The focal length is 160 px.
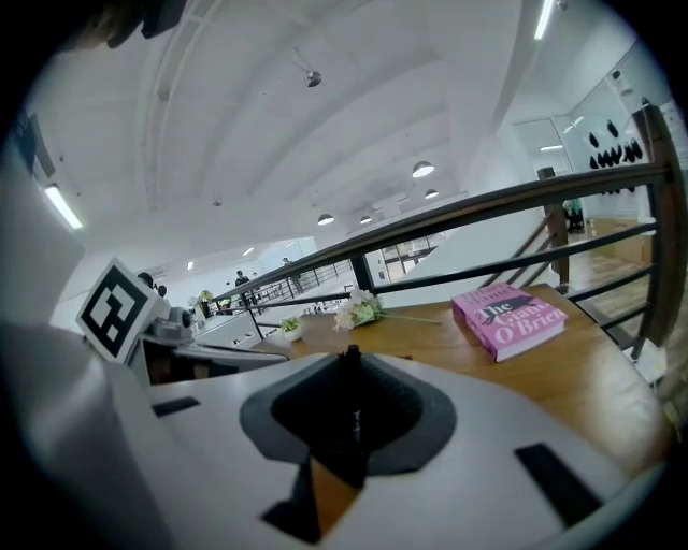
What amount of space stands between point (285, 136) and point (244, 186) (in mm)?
1655

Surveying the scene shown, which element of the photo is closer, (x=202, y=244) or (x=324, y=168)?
(x=202, y=244)

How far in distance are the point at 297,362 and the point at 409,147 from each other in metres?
5.021

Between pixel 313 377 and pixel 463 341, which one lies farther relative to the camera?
pixel 463 341

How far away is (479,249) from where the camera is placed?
1.476 meters

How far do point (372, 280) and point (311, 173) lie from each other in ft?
14.150

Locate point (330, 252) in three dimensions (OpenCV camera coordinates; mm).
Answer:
(-89, -87, 703)

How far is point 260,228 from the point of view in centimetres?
410.5

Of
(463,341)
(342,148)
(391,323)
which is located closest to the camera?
(463,341)

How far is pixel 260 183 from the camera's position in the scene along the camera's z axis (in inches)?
136.37

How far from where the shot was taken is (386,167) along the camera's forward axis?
412.6 cm

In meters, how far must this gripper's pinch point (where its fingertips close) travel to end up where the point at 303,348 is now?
0.420

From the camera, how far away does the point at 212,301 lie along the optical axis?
2089mm

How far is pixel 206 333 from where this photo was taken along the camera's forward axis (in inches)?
22.43

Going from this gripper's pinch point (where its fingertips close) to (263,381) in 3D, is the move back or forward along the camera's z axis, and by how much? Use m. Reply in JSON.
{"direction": "back", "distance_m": 0.047}

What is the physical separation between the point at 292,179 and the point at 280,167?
0.618 metres

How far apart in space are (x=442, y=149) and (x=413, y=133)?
99.9cm

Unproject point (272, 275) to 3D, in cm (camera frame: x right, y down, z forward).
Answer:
(-50.3, 1.9, 97.3)

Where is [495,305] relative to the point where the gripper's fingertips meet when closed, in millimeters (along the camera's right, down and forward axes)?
(321, 19, 171)

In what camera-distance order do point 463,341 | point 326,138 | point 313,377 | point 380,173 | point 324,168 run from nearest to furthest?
point 313,377
point 463,341
point 326,138
point 324,168
point 380,173

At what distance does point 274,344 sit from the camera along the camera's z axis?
545 millimetres

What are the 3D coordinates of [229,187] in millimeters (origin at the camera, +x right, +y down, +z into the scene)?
(-2888, -2031, 3036)

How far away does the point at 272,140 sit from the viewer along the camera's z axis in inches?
95.46

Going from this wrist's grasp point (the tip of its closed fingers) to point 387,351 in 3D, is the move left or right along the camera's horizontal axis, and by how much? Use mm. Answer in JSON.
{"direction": "right", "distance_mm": 89}

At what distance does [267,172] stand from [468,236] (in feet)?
13.795

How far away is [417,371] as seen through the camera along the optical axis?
0.071 m

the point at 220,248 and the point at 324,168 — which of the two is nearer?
the point at 220,248
